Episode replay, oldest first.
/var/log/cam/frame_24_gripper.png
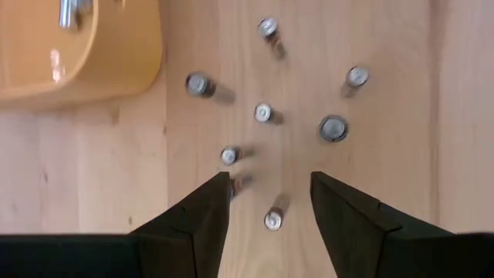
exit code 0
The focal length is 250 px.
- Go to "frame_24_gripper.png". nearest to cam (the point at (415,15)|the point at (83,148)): The point at (415,15).
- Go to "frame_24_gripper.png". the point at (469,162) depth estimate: 0.150 metres.
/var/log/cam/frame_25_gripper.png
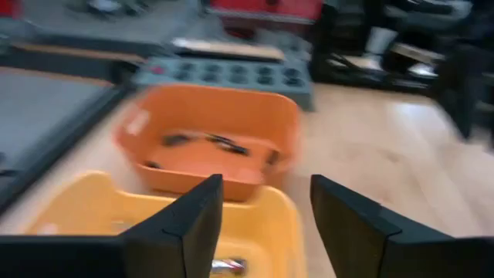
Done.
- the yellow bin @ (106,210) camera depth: 0.247 metres.
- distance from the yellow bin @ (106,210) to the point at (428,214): 0.362 metres.
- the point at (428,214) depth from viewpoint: 0.298 metres.
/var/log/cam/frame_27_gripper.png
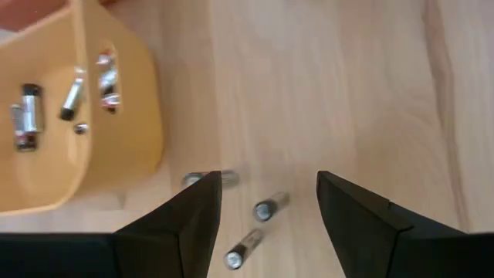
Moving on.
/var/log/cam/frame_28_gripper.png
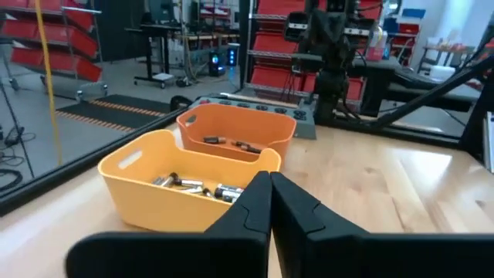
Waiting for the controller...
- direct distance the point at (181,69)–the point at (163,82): 1.027 metres.
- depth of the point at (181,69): 5.267 metres.
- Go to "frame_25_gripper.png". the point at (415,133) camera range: 0.421 metres.
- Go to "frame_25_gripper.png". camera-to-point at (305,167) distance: 0.350 metres.
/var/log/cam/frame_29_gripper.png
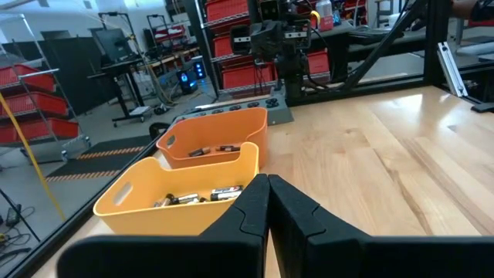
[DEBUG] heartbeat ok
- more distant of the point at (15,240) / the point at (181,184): The point at (15,240).
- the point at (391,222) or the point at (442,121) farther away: The point at (442,121).
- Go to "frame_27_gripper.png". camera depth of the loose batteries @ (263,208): 0.145 metres.
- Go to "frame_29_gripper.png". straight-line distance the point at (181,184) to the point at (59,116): 3.914 metres.
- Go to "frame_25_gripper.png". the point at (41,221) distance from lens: 0.194 metres.
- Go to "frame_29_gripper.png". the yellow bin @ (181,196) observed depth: 0.410 metres.
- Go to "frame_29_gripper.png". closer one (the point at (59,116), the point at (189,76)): The point at (59,116).
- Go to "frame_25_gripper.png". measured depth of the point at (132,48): 2.825 metres.
